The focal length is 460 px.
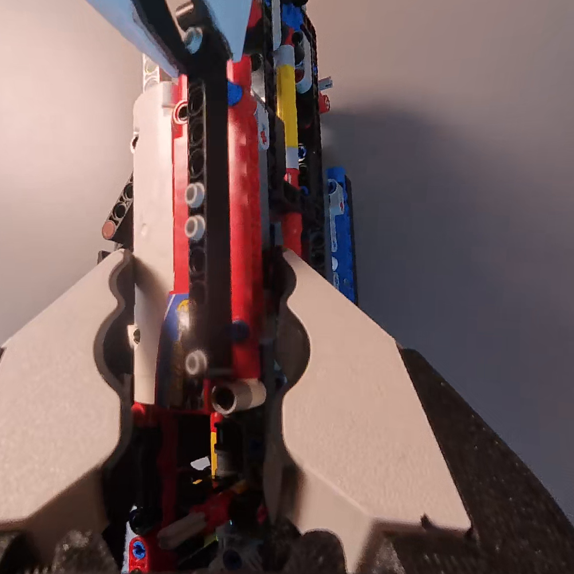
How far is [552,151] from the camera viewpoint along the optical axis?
9.31 inches

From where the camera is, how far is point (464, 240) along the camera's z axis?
9.21 inches

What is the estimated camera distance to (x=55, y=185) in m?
0.245

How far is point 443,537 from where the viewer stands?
0.066 m

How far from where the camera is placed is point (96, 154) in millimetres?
246

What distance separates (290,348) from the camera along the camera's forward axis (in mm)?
103
